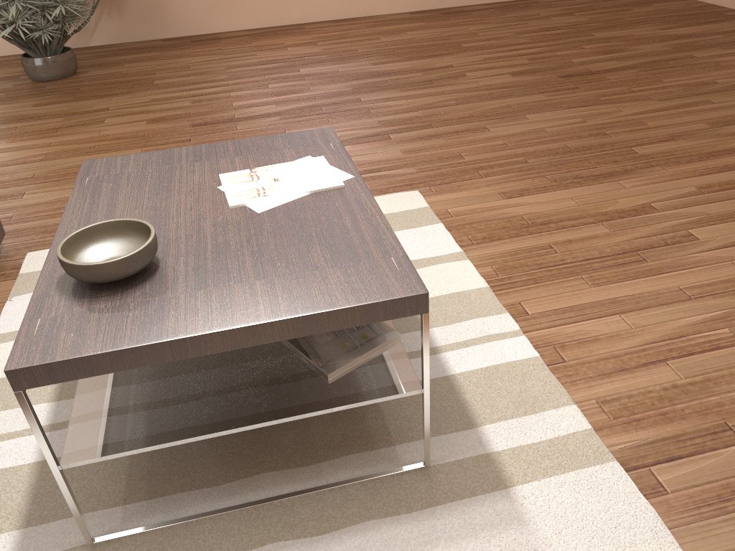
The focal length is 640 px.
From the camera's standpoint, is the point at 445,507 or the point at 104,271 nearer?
the point at 104,271

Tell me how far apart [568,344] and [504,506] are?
69 cm

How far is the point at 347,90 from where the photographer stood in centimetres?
456

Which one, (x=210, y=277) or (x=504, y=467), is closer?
(x=210, y=277)

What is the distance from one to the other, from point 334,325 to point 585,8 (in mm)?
6282

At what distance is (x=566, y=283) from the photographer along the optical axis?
7.71 feet

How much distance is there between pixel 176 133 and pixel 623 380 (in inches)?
122

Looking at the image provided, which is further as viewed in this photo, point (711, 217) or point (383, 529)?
point (711, 217)

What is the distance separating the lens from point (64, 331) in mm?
1317

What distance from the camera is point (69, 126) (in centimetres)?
423

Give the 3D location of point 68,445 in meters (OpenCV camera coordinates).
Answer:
(-0.68, 0.39, 1.44)

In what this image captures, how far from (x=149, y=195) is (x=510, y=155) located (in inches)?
82.9

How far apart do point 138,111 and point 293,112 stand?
3.70 feet

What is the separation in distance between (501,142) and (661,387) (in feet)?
6.55

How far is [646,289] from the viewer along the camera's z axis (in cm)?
228

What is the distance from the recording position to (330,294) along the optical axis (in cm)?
138

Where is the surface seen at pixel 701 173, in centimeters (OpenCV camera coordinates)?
(161, -49, 307)

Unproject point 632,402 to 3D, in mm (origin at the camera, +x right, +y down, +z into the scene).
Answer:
(759, 364, 1821)

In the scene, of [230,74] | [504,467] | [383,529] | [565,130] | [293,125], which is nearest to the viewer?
[383,529]

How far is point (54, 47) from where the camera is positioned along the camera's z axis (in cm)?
518

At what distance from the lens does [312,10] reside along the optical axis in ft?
21.7

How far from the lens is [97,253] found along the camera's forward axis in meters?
1.55

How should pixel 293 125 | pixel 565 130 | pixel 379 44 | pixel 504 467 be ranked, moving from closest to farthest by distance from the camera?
1. pixel 504 467
2. pixel 565 130
3. pixel 293 125
4. pixel 379 44
